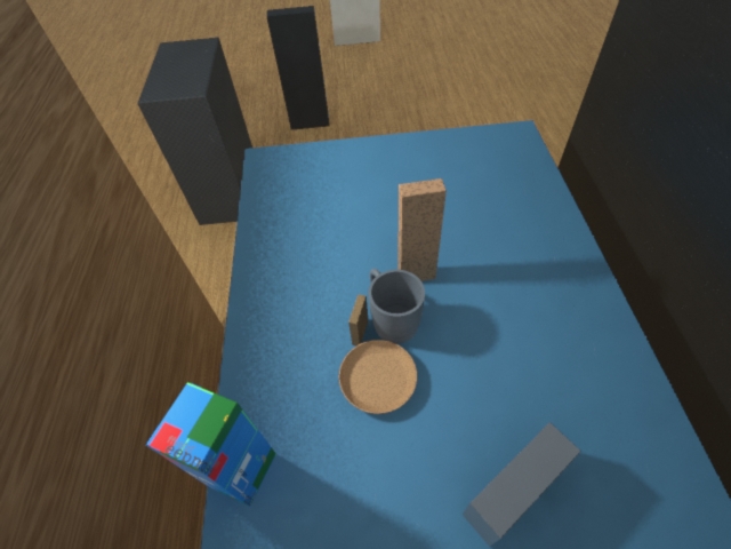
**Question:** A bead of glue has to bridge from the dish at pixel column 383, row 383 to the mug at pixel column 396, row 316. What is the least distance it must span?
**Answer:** 0.5 centimetres

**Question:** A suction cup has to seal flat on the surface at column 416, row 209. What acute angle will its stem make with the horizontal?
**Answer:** 0 deg

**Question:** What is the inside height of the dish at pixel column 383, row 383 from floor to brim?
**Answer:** 1.5 centimetres

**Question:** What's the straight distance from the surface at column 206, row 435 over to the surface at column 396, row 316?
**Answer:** 28.3 centimetres

